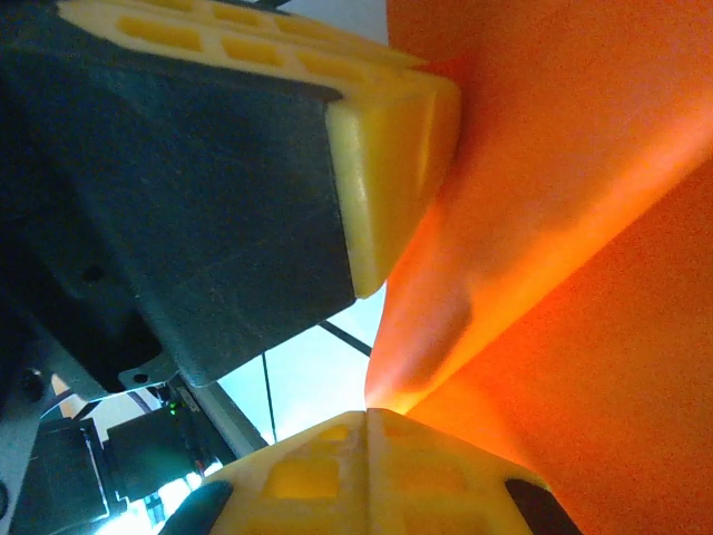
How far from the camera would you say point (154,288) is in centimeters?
6.1 centimeters
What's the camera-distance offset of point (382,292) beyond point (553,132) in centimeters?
5.2 centimeters
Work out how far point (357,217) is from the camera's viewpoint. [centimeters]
6.3 centimeters
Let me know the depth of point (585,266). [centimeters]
7.2 centimeters
